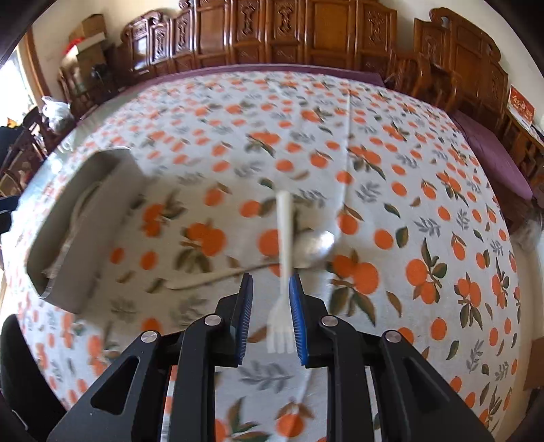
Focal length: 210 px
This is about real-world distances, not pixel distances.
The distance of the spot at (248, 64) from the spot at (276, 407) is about 1331 mm.
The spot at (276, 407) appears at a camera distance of 110 mm.
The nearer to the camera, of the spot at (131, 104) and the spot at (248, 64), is the spot at (131, 104).
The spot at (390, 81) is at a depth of 667 mm.
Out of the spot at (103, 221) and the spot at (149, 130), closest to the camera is the spot at (103, 221).
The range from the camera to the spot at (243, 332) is 78 mm.
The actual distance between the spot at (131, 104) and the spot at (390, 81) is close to 1060 mm.
